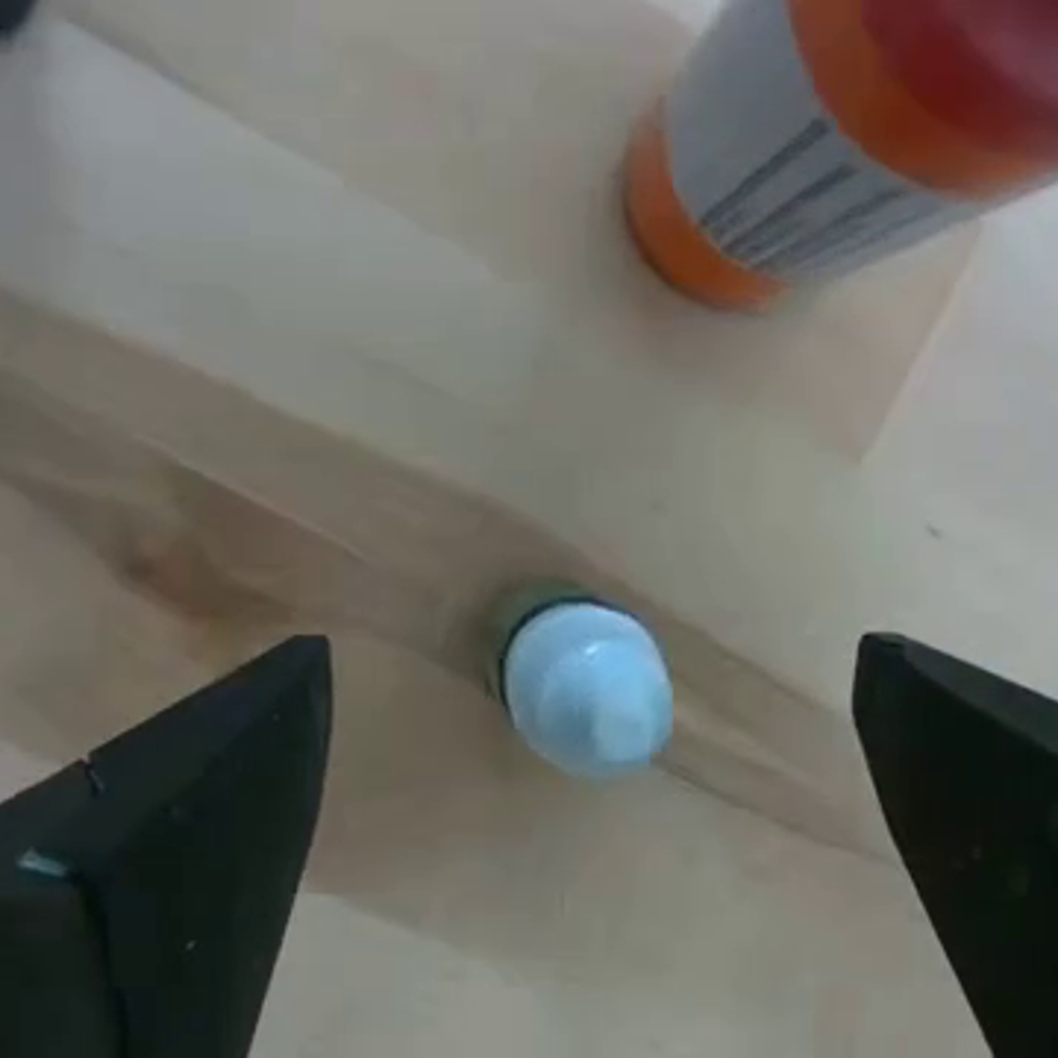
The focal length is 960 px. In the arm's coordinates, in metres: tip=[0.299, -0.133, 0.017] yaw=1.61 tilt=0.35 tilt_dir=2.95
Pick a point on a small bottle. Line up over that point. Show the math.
Small bottle: pixel (580, 677)
Going straight down, the gripper lands at: (622, 694)
Error right in the image ≈ -0.006 m
Error up in the image ≈ 0.003 m
Image right, in the arm's axes = (cos(yaw), sin(yaw)) = (cos(1.61), sin(1.61)) = (-0.039, 0.999)
Image up, in the arm's axes = (-sin(yaw), cos(yaw)) = (-0.999, -0.039)
Move = error right * image right + error up * image up = -0.006 * (-0.039, 0.999) + 0.003 * (-0.999, -0.039) = (-0.003, -0.006) m
Target = tip + move = (0.299, -0.133) + (-0.003, -0.006) = (0.296, -0.139) m
Length of the move = sqrt((-0.003)^2 + (-0.006)^2) = 0.007 m
Already lined up (within 0.02 m)? 0.007 < 0.02, so yes
